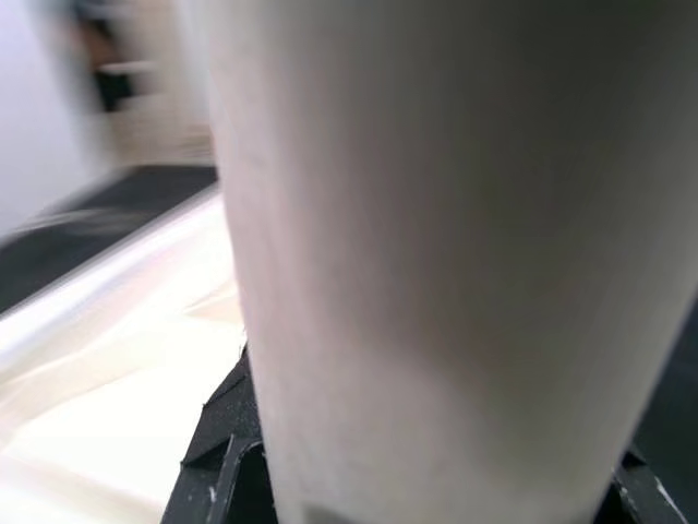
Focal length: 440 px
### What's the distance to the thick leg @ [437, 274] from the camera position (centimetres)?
4.7

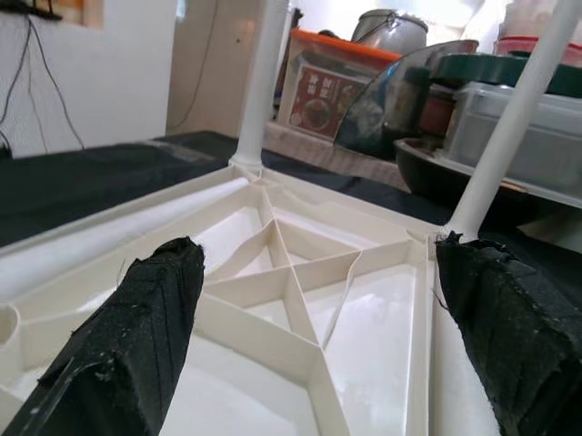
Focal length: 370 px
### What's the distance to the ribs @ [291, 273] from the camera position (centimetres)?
30.5

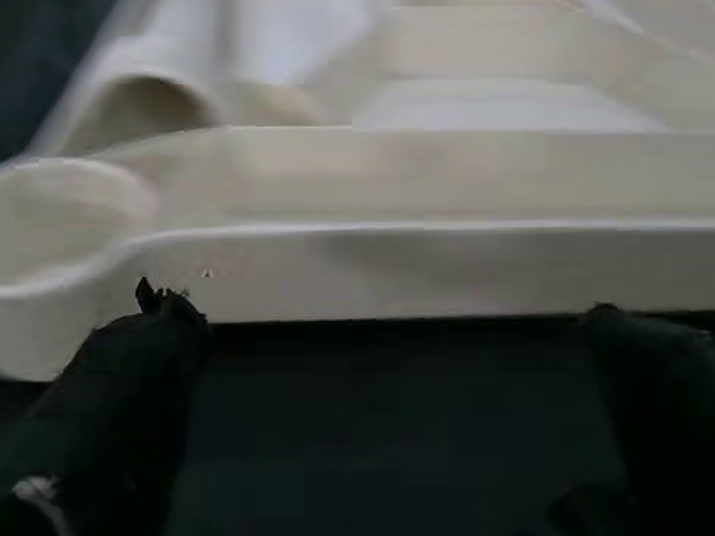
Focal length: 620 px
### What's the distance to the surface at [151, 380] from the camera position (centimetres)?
7.6

